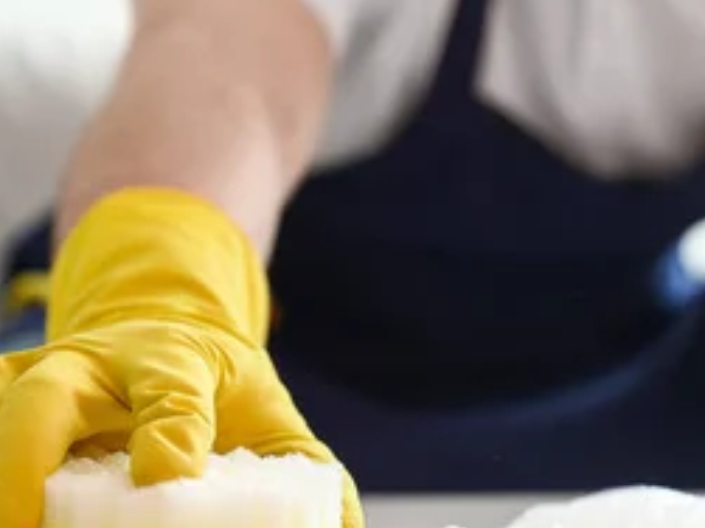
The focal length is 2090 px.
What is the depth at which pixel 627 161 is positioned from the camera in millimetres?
1604

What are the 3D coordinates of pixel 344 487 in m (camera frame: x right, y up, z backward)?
(0.00, -0.07, -0.64)

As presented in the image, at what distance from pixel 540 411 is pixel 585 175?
19cm

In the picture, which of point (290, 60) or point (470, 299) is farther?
point (470, 299)

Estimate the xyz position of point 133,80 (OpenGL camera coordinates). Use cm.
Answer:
(-12, 10, -117)

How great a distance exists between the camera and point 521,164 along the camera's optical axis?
1.56 meters

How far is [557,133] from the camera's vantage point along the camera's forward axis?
1590 millimetres

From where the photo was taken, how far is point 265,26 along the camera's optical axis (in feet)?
4.12

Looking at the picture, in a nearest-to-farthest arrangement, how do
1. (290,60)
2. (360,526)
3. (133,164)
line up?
(360,526) < (133,164) < (290,60)

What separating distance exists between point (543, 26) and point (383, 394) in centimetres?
30

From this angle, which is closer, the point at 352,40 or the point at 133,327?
the point at 133,327

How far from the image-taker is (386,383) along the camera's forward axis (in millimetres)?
1581

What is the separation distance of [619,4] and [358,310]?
30cm

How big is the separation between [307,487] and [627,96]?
3.48ft

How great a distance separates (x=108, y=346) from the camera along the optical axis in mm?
648

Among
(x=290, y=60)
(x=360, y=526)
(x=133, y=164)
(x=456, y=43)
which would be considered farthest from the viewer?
(x=456, y=43)

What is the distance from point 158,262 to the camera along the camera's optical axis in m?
0.84

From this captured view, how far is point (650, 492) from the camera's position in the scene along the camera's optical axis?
2.51 ft

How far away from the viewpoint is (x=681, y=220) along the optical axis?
1589 millimetres

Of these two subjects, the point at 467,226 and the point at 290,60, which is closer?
the point at 290,60

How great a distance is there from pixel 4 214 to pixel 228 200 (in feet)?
3.20

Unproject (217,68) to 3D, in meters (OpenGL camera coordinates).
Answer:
(-0.08, 0.11, -1.18)

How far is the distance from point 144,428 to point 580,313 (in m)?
1.09
